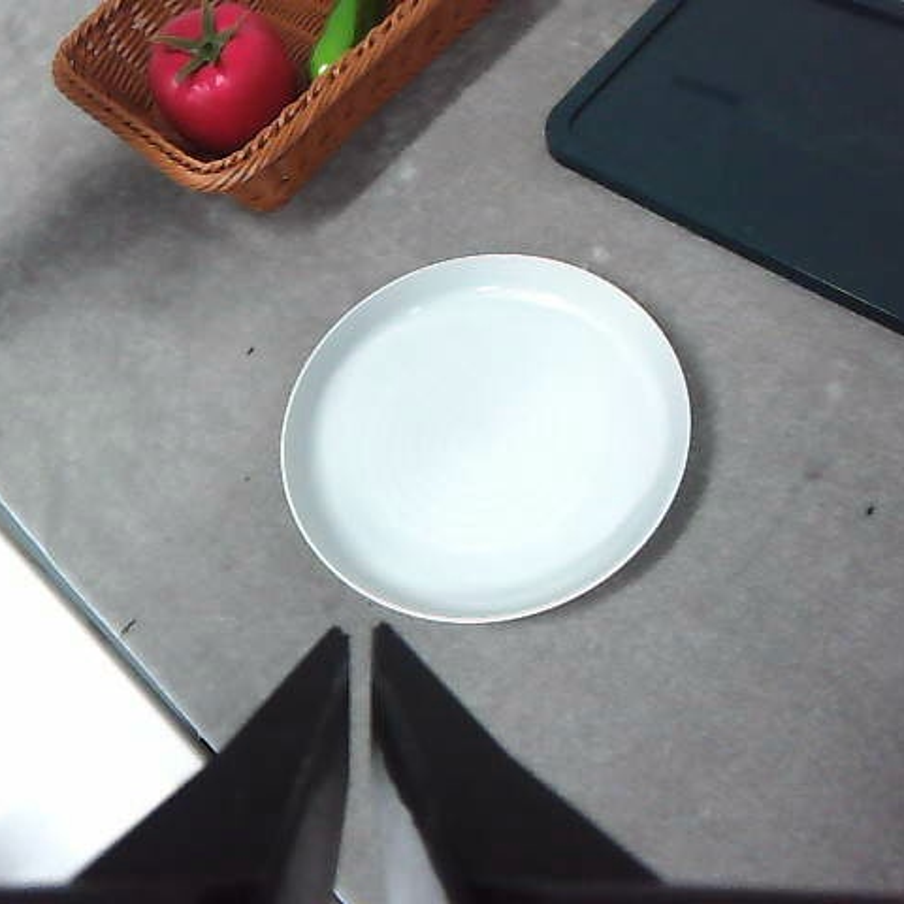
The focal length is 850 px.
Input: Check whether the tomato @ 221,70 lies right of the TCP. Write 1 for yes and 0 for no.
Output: 0
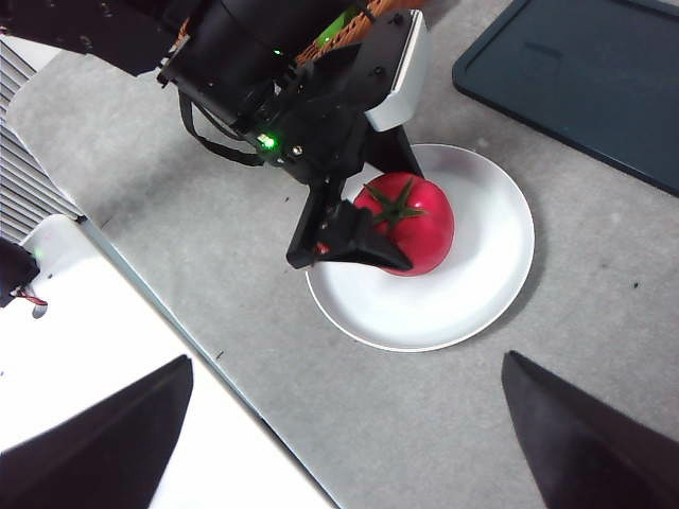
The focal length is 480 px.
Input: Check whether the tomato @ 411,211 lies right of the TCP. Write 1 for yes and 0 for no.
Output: 1
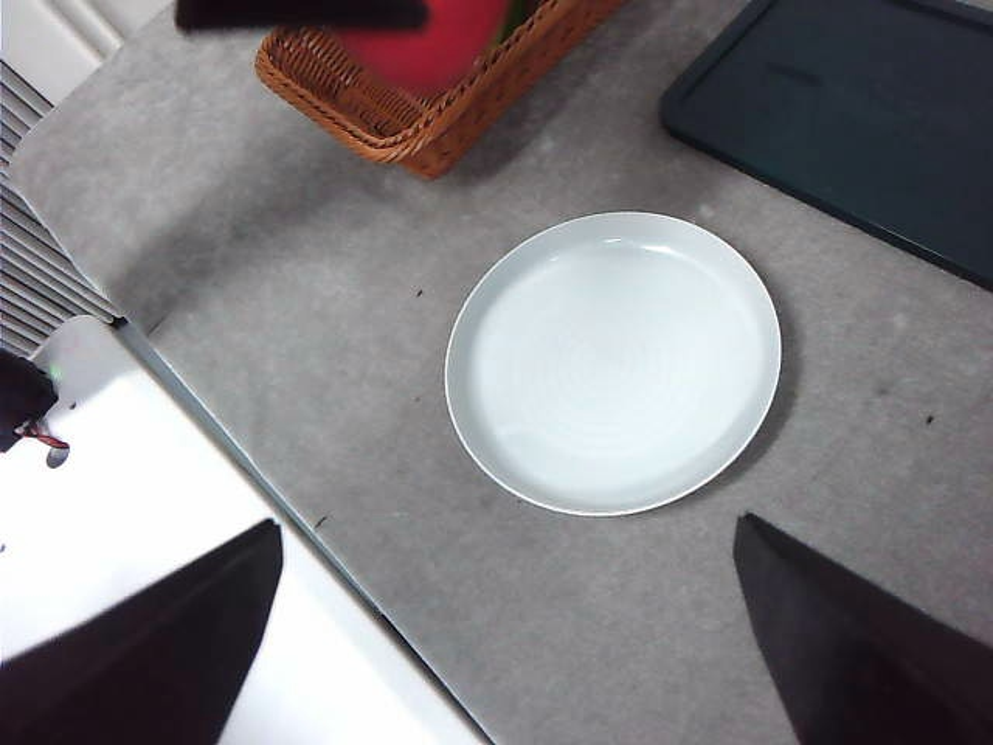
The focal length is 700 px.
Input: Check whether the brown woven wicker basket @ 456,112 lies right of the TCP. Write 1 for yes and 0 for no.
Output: 0
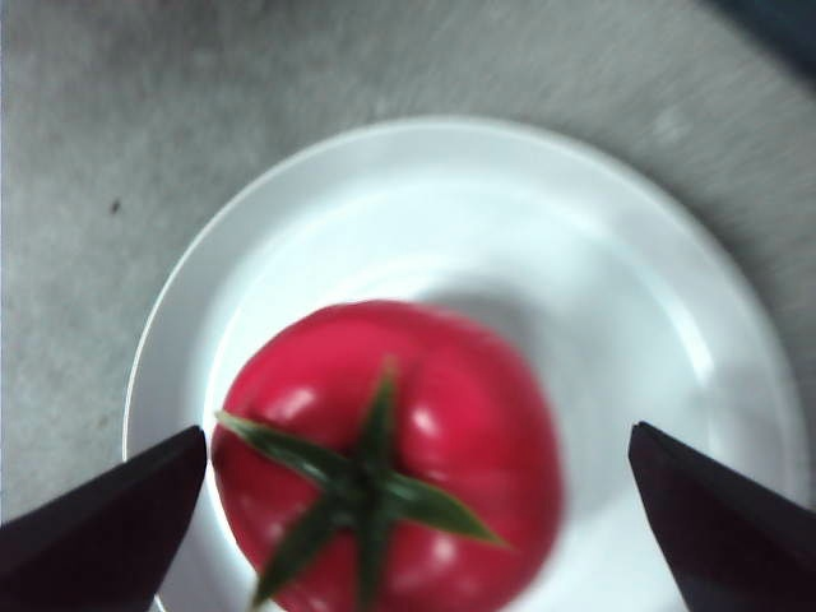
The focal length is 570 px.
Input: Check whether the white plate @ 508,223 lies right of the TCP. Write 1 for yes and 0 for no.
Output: 1
